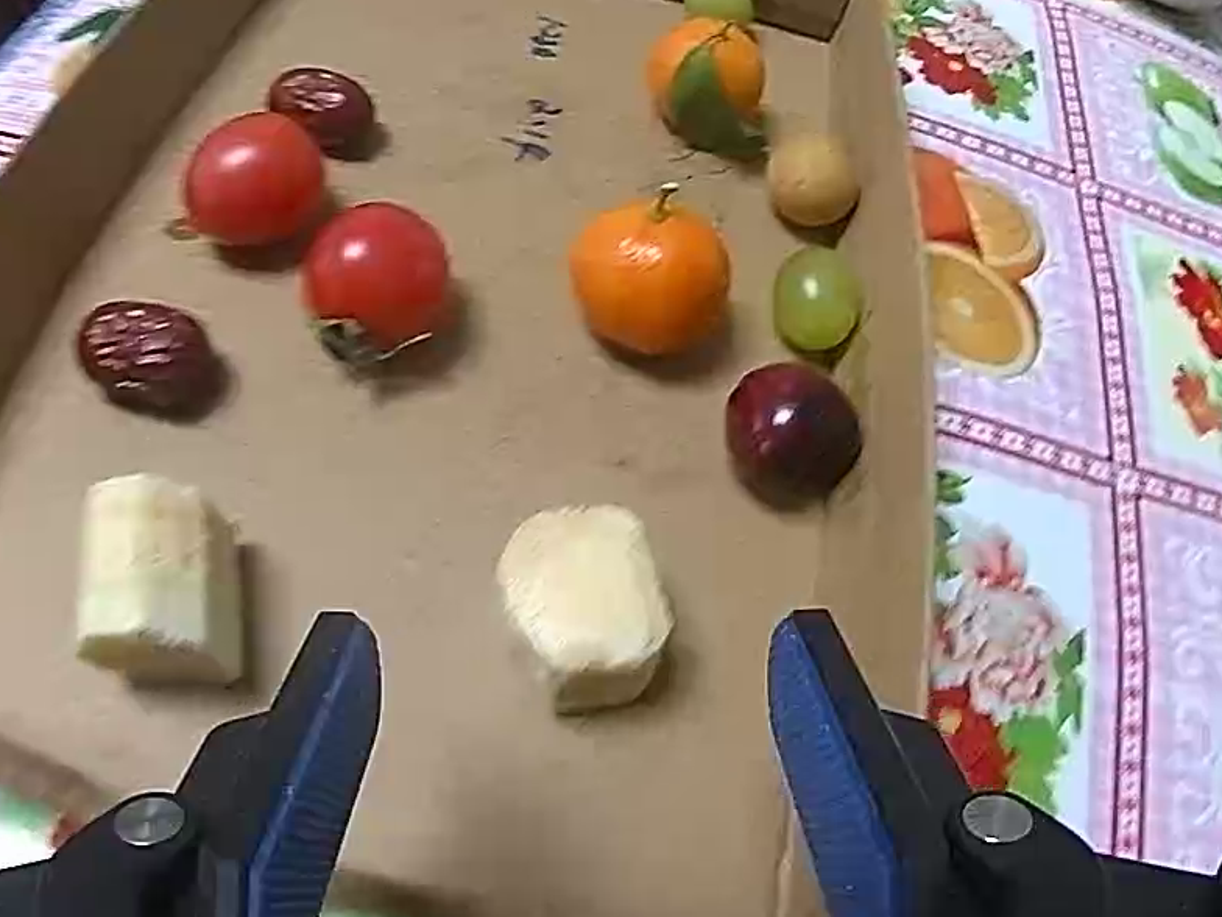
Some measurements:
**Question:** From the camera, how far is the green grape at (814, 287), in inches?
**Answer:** 8.8 inches.

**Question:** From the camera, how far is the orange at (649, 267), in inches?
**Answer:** 8.1 inches.

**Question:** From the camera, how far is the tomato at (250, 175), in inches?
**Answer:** 8.2 inches.

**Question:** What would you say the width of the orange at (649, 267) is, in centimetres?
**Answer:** 3.4 centimetres.

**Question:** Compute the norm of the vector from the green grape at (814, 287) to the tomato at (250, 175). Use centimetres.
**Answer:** 13.5 centimetres.

